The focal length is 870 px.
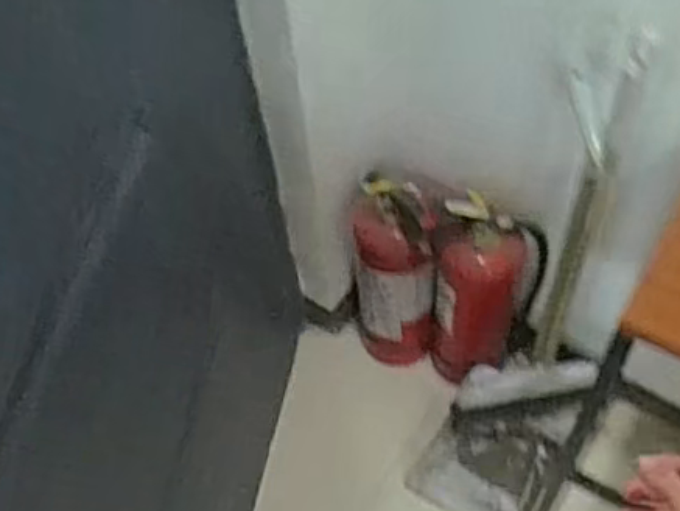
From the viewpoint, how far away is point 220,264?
1187 millimetres

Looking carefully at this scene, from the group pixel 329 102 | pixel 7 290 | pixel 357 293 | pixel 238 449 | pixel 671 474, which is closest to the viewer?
pixel 671 474

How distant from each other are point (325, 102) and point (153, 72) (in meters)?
0.390

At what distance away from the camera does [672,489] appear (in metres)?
0.553

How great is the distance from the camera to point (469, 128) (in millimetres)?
1250

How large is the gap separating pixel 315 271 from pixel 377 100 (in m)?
0.371

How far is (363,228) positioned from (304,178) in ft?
0.491

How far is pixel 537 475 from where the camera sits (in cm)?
147.2

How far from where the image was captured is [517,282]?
1.463 metres

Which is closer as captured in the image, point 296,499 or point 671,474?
point 671,474

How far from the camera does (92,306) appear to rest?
33.03 inches

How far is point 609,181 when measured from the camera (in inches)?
37.84

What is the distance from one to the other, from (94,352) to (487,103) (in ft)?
2.098

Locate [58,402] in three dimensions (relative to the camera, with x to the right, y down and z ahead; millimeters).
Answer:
(-242, 131, 793)

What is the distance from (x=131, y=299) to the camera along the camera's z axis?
0.912 meters

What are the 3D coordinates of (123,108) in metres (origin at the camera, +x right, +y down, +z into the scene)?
(-0.192, -0.130, 0.852)

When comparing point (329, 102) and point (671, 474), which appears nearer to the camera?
point (671, 474)

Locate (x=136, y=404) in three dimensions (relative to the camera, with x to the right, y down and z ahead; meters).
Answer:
(-0.212, 0.160, 0.950)

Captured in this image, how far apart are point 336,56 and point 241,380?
0.501 meters

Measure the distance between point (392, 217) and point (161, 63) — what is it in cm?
51.9

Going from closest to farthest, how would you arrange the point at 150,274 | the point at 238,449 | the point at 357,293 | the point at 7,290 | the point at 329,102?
the point at 7,290, the point at 150,274, the point at 329,102, the point at 238,449, the point at 357,293

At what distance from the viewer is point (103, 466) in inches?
35.22

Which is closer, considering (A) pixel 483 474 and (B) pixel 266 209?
(B) pixel 266 209
